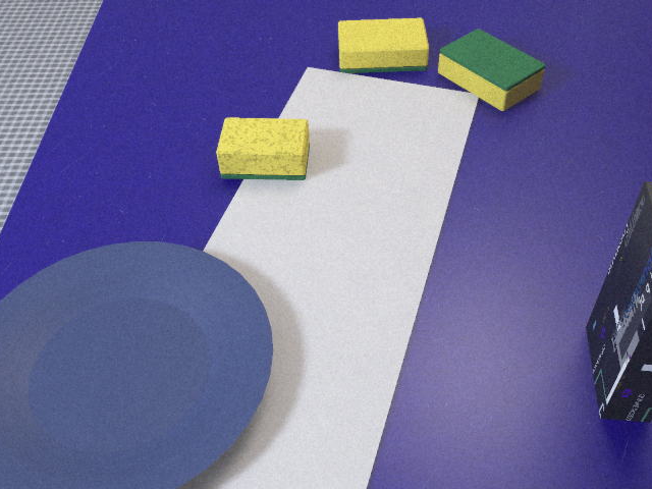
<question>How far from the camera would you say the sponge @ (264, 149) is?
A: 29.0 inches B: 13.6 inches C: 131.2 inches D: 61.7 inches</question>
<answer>A</answer>
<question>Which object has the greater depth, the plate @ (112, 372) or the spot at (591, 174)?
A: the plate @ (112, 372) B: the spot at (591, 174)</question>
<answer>B</answer>
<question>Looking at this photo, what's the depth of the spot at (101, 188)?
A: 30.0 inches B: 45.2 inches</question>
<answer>A</answer>
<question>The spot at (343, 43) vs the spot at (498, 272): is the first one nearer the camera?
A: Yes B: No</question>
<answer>B</answer>
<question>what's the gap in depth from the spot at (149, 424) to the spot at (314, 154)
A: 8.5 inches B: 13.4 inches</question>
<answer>A</answer>
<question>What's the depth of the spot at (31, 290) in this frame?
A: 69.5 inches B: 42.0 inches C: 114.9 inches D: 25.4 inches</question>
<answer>D</answer>
